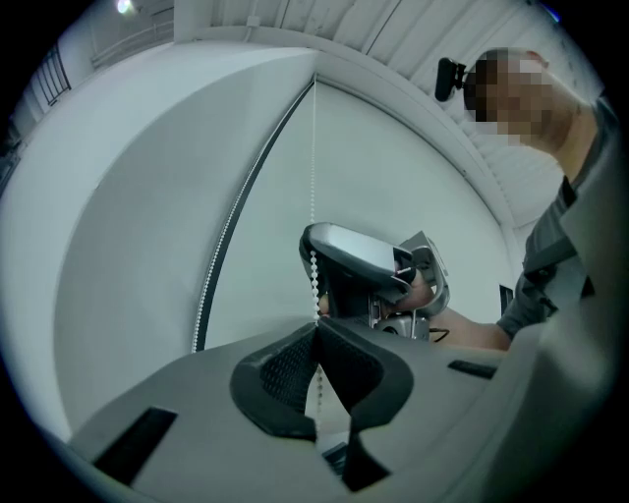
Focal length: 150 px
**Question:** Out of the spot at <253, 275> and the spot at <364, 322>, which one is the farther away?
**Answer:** The spot at <253, 275>

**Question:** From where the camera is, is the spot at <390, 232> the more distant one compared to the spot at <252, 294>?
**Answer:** Yes

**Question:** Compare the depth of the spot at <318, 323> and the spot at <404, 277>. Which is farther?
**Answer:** The spot at <404, 277>

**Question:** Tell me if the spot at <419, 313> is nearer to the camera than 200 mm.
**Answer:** Yes

